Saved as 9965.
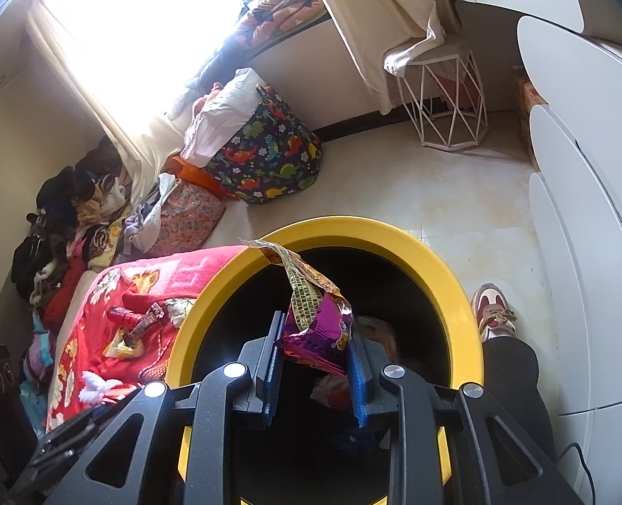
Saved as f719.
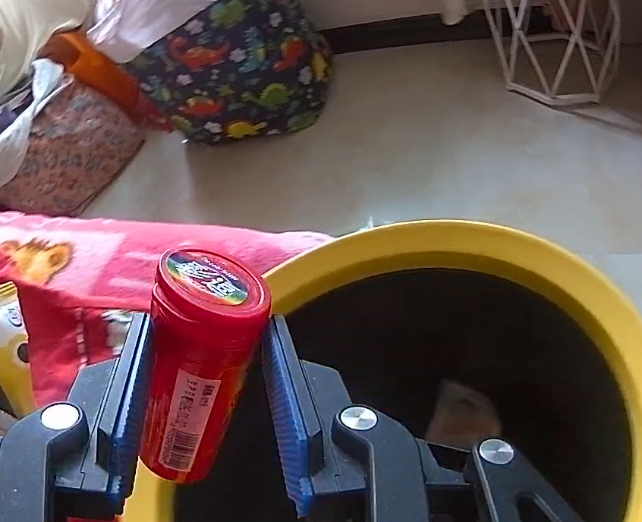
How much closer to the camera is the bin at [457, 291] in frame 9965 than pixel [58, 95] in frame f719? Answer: 108.6 cm.
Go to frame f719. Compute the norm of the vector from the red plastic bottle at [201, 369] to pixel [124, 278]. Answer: 25.8 cm.
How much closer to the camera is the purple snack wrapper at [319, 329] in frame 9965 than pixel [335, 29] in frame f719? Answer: 124.0 cm.
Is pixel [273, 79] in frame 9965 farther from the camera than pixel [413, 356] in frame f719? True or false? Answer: True.
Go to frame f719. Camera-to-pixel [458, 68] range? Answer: 118.2 cm.
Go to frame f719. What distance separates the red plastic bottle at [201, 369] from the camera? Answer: 11.3 cm.
